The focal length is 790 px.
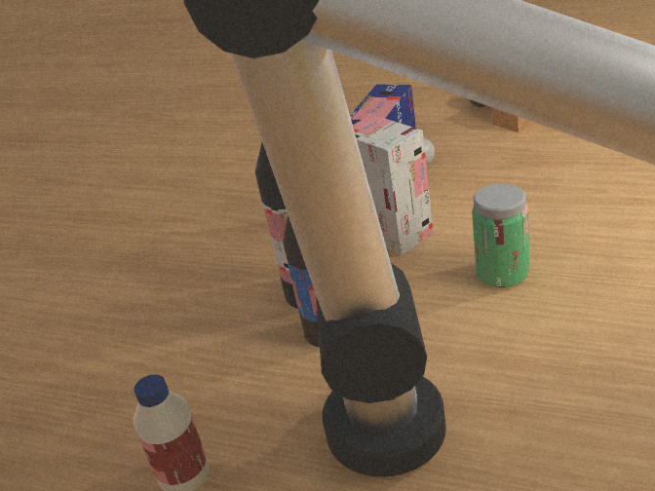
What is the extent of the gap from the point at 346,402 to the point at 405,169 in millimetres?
352

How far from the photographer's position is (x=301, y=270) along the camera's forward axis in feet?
2.856

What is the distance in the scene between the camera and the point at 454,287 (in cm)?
98.5

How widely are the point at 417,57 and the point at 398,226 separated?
1.719ft

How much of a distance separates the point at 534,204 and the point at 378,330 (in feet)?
1.696

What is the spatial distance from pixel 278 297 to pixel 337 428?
0.281 meters

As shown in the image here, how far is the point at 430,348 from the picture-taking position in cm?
90.3

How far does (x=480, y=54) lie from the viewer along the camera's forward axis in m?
0.507

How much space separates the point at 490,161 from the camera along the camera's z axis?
122.5cm

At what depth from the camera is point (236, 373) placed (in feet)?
3.011

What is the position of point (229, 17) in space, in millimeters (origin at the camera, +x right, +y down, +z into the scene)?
(-64, -150, 516)

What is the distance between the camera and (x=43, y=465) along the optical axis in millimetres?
844

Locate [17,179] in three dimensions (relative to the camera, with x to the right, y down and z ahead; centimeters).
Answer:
(-57.7, -12.2, 145.0)

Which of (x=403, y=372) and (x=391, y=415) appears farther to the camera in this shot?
(x=391, y=415)

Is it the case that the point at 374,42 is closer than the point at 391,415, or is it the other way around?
the point at 374,42

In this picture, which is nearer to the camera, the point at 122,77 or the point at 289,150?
the point at 289,150

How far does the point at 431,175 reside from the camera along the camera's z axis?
3.995 feet
